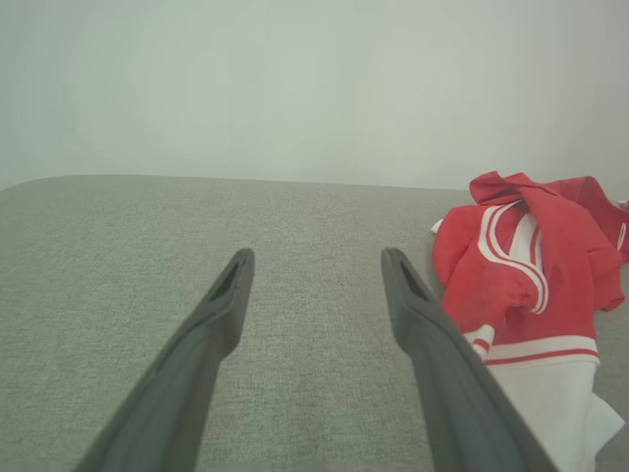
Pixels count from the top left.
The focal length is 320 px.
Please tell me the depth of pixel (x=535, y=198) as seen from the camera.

28.4 centimetres

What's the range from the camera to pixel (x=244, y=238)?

31.0 centimetres

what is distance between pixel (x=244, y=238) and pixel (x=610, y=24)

79.2 centimetres

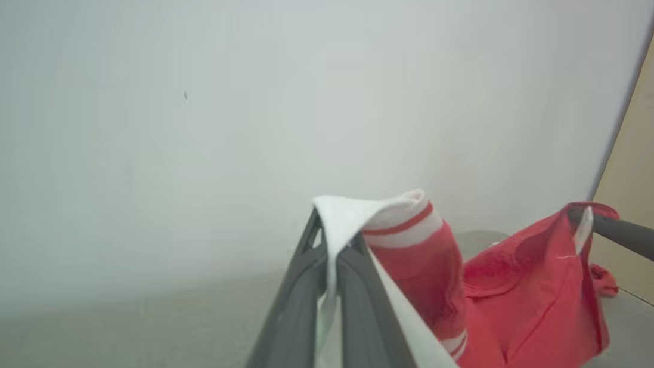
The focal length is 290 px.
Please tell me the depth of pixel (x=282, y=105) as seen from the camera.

53.4 centimetres

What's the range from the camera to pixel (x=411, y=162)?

69.4 centimetres

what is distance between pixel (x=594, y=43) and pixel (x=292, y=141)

98.9 centimetres

